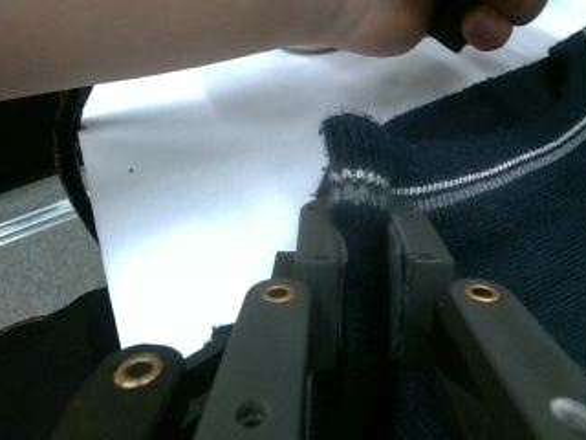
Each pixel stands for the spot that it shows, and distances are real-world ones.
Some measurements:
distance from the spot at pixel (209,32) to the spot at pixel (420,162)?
About 8.5 cm apart.
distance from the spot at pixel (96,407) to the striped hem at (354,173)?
About 7.4 cm apart.
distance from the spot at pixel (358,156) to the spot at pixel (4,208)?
About 133.5 cm apart.
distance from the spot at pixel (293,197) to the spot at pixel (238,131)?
About 5.3 cm apart.
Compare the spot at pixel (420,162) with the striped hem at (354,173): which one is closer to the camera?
The striped hem at (354,173) is closest.
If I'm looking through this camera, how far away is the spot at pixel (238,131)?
Around 19.8 cm.
